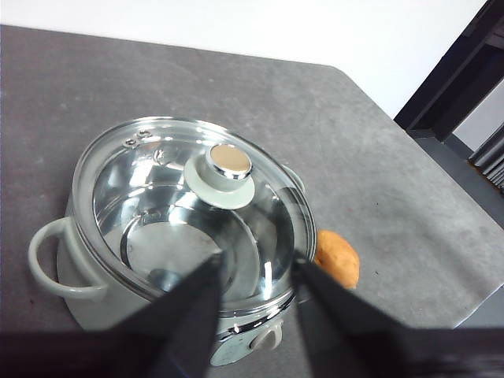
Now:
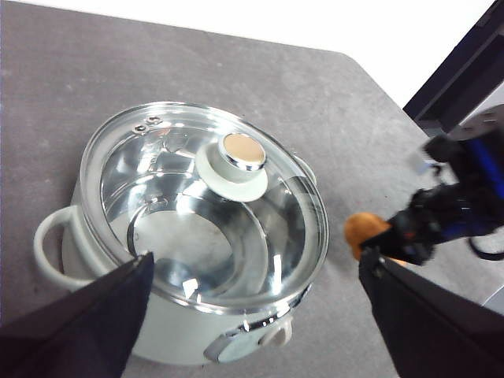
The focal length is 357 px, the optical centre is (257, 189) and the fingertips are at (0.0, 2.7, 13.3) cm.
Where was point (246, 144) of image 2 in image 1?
[232, 154]
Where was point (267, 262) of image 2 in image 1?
[259, 268]
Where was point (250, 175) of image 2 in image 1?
[237, 183]
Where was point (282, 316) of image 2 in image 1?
[271, 319]
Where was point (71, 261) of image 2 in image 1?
[65, 271]
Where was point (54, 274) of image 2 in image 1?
[49, 283]
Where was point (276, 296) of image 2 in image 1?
[267, 298]
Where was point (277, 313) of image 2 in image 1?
[267, 315]
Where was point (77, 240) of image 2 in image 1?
[71, 250]
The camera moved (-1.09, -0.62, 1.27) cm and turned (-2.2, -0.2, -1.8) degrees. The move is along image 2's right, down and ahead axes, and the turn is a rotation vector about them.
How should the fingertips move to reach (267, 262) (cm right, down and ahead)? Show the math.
Match in image 1: (259, 268)
Lens distortion: small
With the camera's turn undone = (259, 268) rotated by (2.2, 0.2, 1.8) degrees = (258, 254)
Shift in x = 258 − 267 = -9 px, too small to triangulate
Depth by eye ≈ 39.2 cm
Right of the camera = (x − centre x) × depth / focal length = (267 − 257) × 39.2 / 357 = 1.1 cm
Down from the camera = (y − centre y) × depth / focal length = (262 − 189) × 39.2 / 357 = 8.0 cm
Offset = (right, down, depth) − fingertips = (1.1, 8.0, 39.2) − (0.0, 2.7, 13.3) = (1.1, 5.3, 25.9) cm
Would the fingertips close on that exact spot? no
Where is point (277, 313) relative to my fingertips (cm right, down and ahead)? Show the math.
Match in image 1: (267, 315)
Lens distortion: small
With the camera's turn undone = (267, 315) rotated by (2.2, 0.2, 1.8) degrees = (264, 300)
Shift in x = 264 − 277 = -13 px
Pixels from centre = 264 − 257 = 7 px
Depth = (focal length × move right − pixels from centre × move ahead) / shift = (357 × (-1.09) − 7 × 1.27) / (-13) = (-389.13 − 8.89) / (-13) = -398.02 / (-13) = 30.6 cm
Right of the camera = (x − centre x) × depth / focal length = (277 − 257) × 30.6 / 357 = 1.7 cm
Down from the camera = (y − centre y) × depth / focal length = (313 − 189) × 30.6 / 357 = 10.6 cm
Offset = (right, down, depth) − fingertips = (1.7, 10.6, 30.6) − (0.0, 2.7, 13.3) = (1.7, 7.9, 17.3) cm
Would the fingertips close on that exact spot? no
